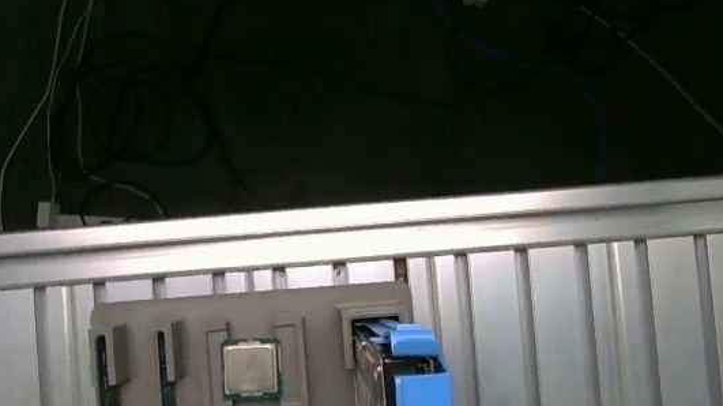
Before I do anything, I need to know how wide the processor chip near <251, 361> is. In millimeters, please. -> 35 millimeters
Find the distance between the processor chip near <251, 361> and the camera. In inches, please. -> 13.1 inches
